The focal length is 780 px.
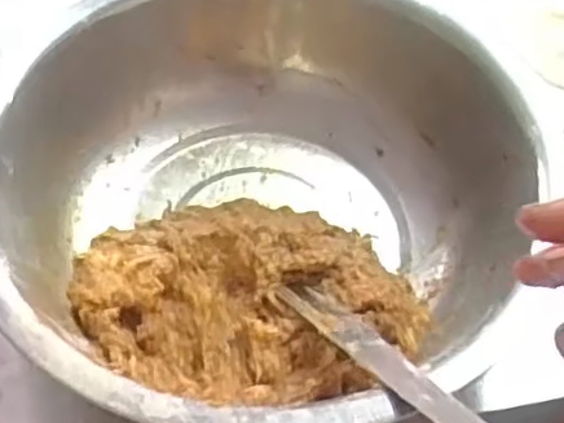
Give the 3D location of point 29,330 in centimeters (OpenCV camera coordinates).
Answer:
(-10.1, 4.7, 30.9)

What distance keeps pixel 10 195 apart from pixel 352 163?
0.205 m

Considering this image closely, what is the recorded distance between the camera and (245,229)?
400 mm

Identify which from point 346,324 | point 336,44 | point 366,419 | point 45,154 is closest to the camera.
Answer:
point 366,419

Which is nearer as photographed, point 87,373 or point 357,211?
point 87,373

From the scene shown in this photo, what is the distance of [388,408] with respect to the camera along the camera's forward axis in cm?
29.3

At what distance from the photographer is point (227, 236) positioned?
401 mm

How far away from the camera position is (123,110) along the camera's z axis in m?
0.459

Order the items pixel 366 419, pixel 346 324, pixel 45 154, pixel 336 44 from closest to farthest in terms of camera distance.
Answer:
1. pixel 366 419
2. pixel 346 324
3. pixel 45 154
4. pixel 336 44

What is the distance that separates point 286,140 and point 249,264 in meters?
0.121

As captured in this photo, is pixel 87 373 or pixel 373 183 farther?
pixel 373 183

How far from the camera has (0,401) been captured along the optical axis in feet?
1.231

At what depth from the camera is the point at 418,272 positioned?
424 mm

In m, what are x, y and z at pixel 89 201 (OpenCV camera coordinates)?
(-0.108, -0.006, 0.434)

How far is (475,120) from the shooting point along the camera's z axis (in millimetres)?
409

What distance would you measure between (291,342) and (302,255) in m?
0.048

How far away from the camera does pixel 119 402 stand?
0.293 metres

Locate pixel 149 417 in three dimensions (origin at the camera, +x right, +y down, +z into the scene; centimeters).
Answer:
(-4.9, 7.5, 28.9)

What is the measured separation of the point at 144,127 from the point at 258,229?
0.115 m

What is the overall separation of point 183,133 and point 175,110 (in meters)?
0.015

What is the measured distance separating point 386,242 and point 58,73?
0.664ft

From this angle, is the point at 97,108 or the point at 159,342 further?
the point at 97,108

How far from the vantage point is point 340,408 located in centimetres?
29.7
